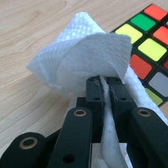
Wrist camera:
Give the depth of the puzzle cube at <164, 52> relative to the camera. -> 92 mm
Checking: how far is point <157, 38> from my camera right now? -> 98 mm
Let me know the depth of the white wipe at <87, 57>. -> 82 mm
